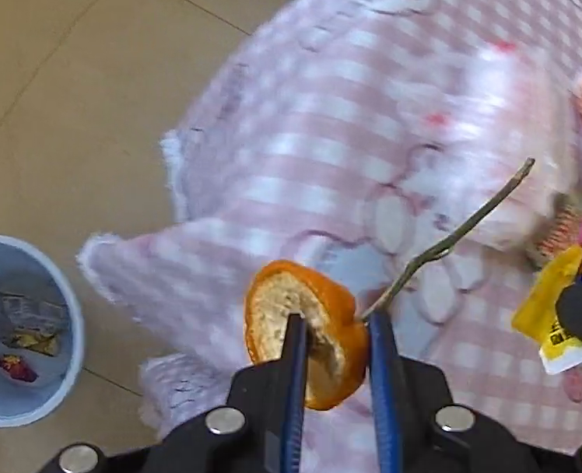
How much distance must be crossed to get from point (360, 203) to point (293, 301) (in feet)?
0.331

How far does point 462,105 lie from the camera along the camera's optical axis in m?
0.221

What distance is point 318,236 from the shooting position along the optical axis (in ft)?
0.680

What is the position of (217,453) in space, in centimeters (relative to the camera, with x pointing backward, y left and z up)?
(-7.1, 1.2, -3.5)

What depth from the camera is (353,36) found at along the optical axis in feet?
0.788

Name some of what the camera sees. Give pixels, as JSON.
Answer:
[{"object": "thin twig", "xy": [456, 235]}]

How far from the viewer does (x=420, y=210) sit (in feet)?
0.741

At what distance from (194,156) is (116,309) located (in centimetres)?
44.8

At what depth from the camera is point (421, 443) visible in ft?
0.238

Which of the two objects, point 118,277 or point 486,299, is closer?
point 486,299

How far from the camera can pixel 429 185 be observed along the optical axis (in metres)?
0.232

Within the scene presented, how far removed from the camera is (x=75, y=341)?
1.810 ft

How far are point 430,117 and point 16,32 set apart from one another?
96.5 centimetres

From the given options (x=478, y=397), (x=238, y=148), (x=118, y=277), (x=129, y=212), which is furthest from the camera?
(x=129, y=212)

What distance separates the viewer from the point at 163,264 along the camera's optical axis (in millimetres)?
288

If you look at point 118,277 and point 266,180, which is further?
point 118,277

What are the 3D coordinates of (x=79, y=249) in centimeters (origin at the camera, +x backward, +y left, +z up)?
(-81.0, 38.4, -2.7)

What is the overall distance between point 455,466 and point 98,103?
37.38 inches
